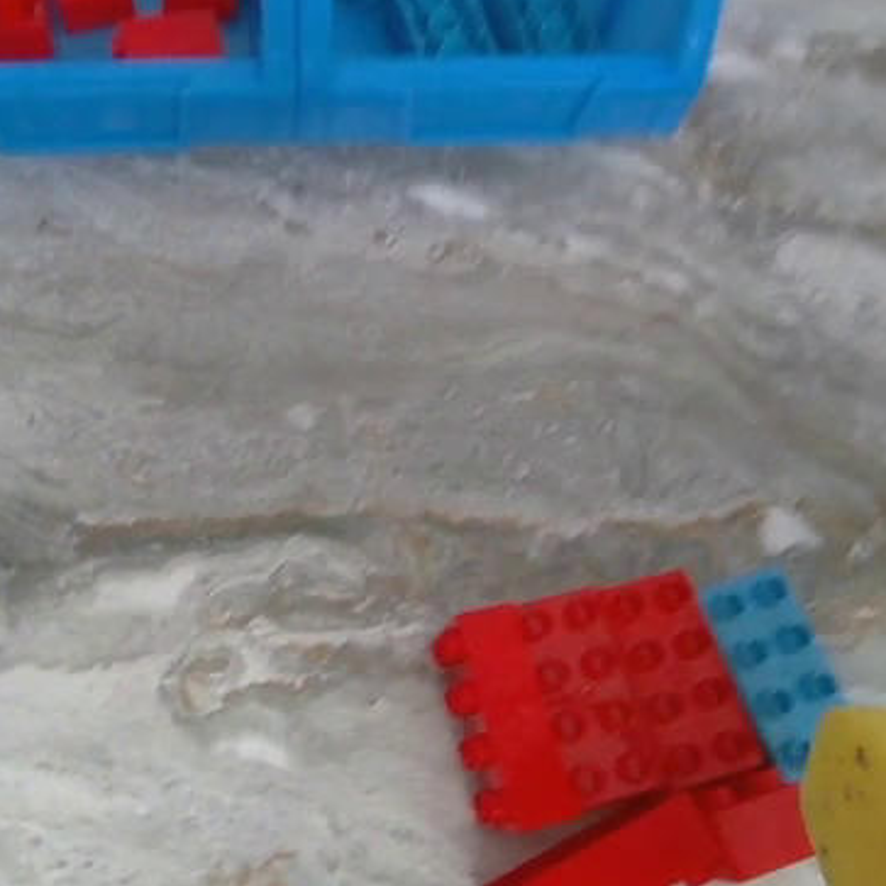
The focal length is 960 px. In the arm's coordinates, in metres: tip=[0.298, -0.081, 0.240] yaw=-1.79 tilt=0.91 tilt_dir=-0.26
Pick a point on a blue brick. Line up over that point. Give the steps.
Blue brick: pixel (760, 621)
Spot straight below the gripper: (290, 844)
Error right in the picture: about 0.150 m
Error up in the picture: about 0.066 m
Picture right, in the arm's axes = (cos(yaw), sin(yaw)) = (cos(-1.79), sin(-1.79)) = (-0.217, -0.976)
Picture up, in the arm's axes = (-sin(yaw), cos(yaw)) = (0.976, -0.217)
Move = error right * picture right + error up * picture up = 0.150 * (-0.217, -0.976) + 0.066 * (0.976, -0.217) = (0.032, -0.161) m
Goal = tip + move = (0.298, -0.081) + (0.032, -0.161) = (0.330, -0.242) m
Length of the move = sqrt(0.032^2 + (-0.161)^2) = 0.164 m
Already lined up (within 0.02 m)? 0.164 >= 0.02, so no
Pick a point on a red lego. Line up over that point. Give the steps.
Red lego: pixel (6, 3)
Spot straight below the gripper: (290, 844)
Error right in the picture: about -0.123 m
Error up in the picture: about 0.310 m
Picture right, in the arm's axes = (cos(yaw), sin(yaw)) = (cos(-1.79), sin(-1.79)) = (-0.217, -0.976)
Picture up, in the arm's axes = (-sin(yaw), cos(yaw)) = (0.976, -0.217)
Move = error right * picture right + error up * picture up = -0.123 * (-0.217, -0.976) + 0.310 * (0.976, -0.217) = (0.329, 0.053) m
Goal = tip + move = (0.298, -0.081) + (0.329, 0.053) = (0.627, -0.028) m
Length of the move = sqrt(0.329^2 + 0.053^2) = 0.333 m
Already lined up (within 0.02 m)? 0.333 >= 0.02, so no
